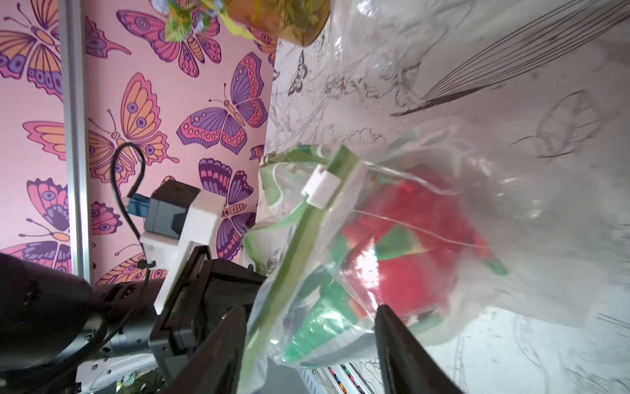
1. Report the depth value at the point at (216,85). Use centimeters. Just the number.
58.8
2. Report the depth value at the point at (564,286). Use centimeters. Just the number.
15.9
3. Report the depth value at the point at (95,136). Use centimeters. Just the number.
48.9
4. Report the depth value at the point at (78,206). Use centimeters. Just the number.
48.6
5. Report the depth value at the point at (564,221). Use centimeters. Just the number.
15.9
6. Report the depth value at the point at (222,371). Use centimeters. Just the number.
7.4
